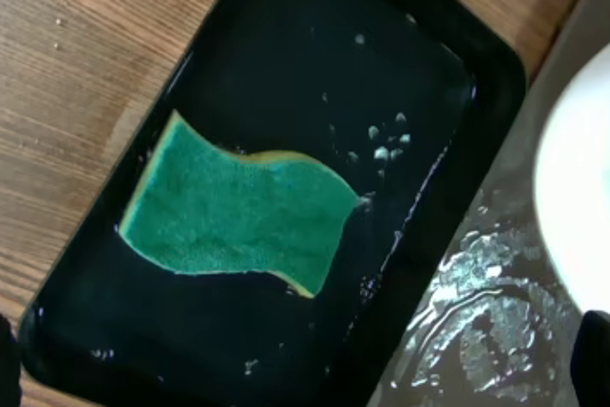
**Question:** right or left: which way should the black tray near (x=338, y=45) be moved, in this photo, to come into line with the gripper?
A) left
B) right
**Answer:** A

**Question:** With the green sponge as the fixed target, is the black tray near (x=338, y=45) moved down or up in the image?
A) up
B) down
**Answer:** B

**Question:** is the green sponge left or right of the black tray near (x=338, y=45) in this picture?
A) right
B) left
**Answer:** B

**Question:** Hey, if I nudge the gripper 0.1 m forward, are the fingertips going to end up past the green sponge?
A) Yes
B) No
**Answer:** B

